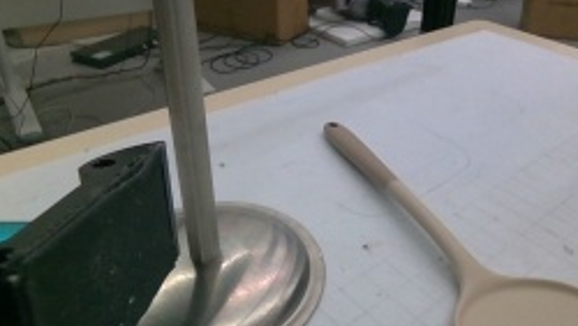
- How far from the camera would you say the surface at (345, 3) is?
- 2.678 m
- how far between the surface at (551, 297) and the stand @ (230, 280)
- 0.198 m
- Tell me which of the surface at (551, 297) and the surface at (419, 149) is more distant from the lens.
- the surface at (419, 149)
- Let me know the depth of the stand @ (230, 280).
- 0.321 m
- I need to know: is the surface at (509, 156) nearer the camera than the surface at (428, 290) is? Answer yes or no.
- no
- What's the distance from my viewpoint to the surface at (447, 151)?
- 0.453 m
- Find the real distance, not the image one, between the surface at (428, 290) and the surface at (345, 3).
- 2.555 m
